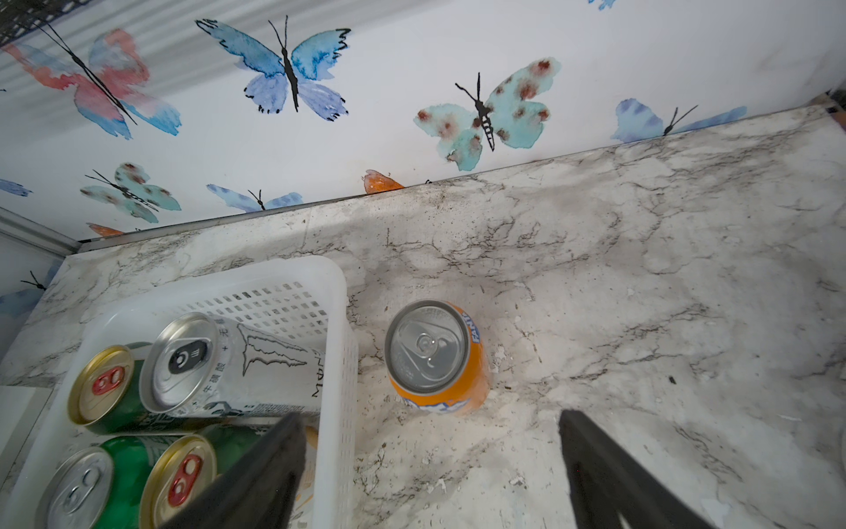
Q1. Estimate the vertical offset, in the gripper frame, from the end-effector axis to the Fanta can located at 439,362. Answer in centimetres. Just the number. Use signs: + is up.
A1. -3.8

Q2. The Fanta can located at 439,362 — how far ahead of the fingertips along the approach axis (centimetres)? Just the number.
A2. 6.8

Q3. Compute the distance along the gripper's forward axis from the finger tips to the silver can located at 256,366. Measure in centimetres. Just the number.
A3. 8.1

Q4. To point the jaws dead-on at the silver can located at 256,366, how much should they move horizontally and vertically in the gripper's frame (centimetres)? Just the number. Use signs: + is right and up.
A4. -11.1, -5.5

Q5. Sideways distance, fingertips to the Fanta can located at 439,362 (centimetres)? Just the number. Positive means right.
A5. +0.8

